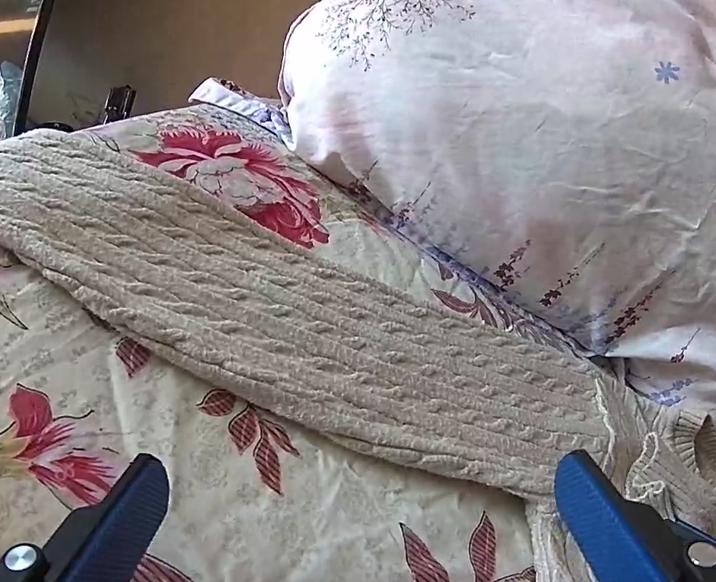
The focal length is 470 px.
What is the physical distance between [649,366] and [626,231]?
0.401ft

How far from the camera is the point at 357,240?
0.931ft

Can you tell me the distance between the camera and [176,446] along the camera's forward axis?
5.44 inches

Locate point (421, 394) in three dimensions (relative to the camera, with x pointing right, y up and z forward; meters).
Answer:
(0.030, -0.048, 0.213)

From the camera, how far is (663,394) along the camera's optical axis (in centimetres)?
31.5

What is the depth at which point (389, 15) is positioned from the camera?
273 mm

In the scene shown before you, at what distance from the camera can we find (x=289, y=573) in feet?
0.400

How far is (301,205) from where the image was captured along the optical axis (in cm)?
28.1

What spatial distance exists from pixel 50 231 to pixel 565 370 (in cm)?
31.2

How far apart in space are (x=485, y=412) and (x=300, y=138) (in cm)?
22.0

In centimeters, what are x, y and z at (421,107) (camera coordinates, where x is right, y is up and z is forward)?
(3.9, 11.5, 27.4)

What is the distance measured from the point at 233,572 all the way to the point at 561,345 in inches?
11.18

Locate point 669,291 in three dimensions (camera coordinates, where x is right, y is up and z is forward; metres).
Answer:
(0.217, 0.004, 0.275)

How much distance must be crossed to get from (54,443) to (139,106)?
590 millimetres

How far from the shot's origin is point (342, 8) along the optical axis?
300 mm

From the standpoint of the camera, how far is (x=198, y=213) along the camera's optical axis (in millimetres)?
224

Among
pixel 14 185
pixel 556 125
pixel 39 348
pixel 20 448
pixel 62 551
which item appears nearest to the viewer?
pixel 62 551

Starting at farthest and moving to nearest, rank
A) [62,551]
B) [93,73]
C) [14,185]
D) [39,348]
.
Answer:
[93,73] → [14,185] → [39,348] → [62,551]

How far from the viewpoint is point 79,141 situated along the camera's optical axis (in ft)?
0.699

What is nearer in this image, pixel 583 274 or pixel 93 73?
pixel 583 274

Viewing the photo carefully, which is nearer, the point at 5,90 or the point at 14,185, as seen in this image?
the point at 14,185

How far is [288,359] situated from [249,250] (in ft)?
0.220
